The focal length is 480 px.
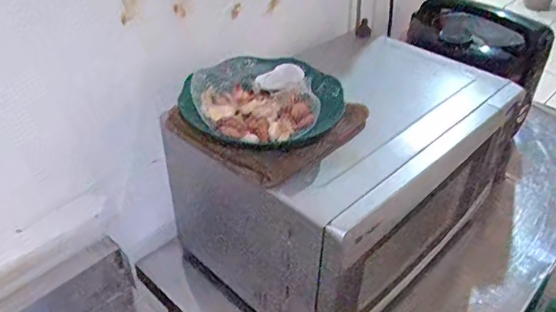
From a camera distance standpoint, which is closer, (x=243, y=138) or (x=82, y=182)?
(x=243, y=138)

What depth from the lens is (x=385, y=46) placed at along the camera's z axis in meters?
0.92

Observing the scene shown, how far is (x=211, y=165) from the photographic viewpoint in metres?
0.61

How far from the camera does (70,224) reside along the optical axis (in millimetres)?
733

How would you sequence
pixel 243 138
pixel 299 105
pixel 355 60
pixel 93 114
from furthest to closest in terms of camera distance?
pixel 355 60, pixel 93 114, pixel 299 105, pixel 243 138

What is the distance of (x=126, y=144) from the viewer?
2.428 ft

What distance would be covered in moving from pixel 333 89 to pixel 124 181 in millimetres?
355

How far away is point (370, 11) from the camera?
1016 mm

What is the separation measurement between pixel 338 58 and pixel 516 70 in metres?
0.39

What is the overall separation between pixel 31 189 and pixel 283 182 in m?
0.40

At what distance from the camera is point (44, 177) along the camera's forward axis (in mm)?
711

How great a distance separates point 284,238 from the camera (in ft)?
1.92

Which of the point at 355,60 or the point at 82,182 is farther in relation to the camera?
the point at 355,60

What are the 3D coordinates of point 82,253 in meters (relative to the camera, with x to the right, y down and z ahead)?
(-0.299, 0.149, 0.741)

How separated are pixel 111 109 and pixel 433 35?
0.68 m

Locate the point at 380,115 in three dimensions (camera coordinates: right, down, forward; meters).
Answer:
(0.222, -0.088, 1.045)

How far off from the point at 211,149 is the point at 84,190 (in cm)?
26.9

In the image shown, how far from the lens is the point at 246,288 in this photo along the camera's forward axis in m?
0.71

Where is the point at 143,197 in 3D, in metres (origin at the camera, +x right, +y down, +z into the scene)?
(-0.212, 0.065, 0.761)

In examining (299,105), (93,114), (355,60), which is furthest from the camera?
(355,60)

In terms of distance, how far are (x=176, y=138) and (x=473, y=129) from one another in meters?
0.47

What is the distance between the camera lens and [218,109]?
63.7 centimetres

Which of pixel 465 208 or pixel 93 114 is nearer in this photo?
pixel 93 114
